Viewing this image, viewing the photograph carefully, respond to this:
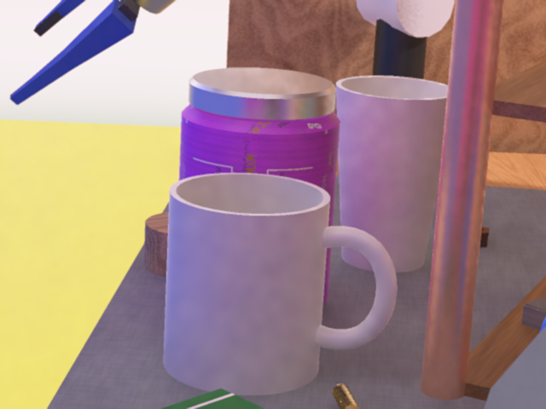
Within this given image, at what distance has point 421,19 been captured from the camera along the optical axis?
3.583 ft

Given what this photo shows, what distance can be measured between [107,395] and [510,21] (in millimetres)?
638

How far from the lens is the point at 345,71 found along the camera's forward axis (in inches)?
46.54

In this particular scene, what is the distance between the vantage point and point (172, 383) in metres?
0.675

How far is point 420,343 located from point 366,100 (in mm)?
159

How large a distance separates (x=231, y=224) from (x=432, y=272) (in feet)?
0.327

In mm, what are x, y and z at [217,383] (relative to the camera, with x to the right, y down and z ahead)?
(-26, 85, 666)

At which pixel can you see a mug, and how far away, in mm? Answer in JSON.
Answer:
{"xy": [258, 283], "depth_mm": 651}

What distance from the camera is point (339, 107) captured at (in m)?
0.848

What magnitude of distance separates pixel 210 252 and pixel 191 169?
0.106m

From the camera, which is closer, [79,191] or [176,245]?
[176,245]

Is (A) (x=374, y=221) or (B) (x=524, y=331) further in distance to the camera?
(A) (x=374, y=221)

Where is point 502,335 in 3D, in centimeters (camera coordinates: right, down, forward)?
(12.1, 6.9, 74.4)

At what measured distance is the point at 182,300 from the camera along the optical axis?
0.667m

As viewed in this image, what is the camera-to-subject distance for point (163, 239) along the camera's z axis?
82.2cm

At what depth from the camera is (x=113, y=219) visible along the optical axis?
4048mm

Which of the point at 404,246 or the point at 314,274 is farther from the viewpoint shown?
the point at 404,246

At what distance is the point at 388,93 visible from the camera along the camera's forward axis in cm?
88.7
